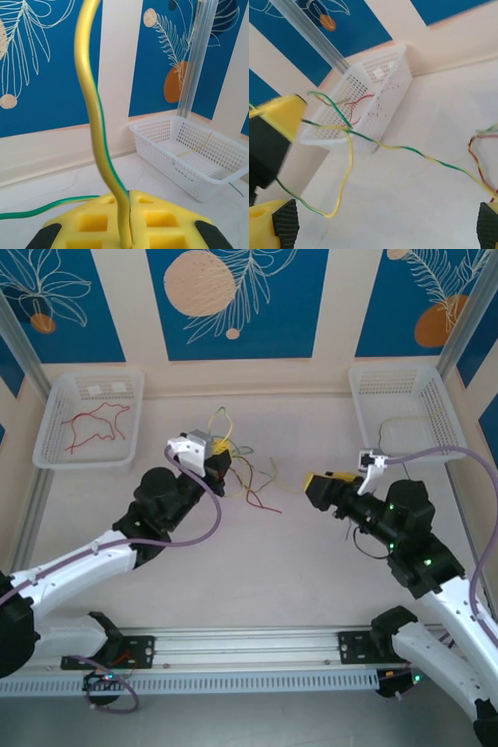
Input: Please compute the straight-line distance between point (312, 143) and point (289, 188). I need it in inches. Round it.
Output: 9 inches
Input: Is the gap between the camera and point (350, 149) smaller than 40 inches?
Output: Yes
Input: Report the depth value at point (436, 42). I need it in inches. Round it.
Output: 27 inches
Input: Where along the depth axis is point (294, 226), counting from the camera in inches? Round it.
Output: 4 inches
